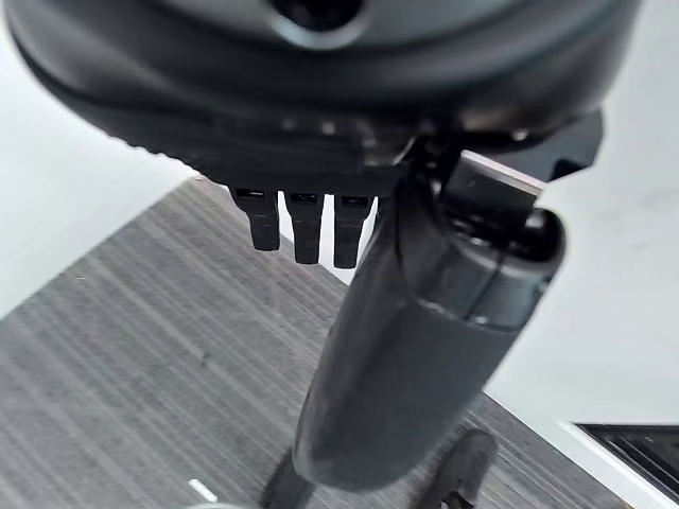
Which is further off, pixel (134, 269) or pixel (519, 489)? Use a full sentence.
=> In this photo, of pixel (134, 269) and pixel (519, 489), the more distant one is pixel (134, 269).
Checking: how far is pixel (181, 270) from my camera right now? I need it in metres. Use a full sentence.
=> The photo places pixel (181, 270) at a depth of 0.658 m.
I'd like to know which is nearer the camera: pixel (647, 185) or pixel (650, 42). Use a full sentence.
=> Between pixel (647, 185) and pixel (650, 42), the one more in the foreground is pixel (650, 42).
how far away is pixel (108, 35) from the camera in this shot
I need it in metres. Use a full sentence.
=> The z-distance from the camera to pixel (108, 35) is 0.043 m.
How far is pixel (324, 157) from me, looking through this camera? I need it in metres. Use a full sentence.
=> Looking through the camera, pixel (324, 157) is about 0.061 m away.
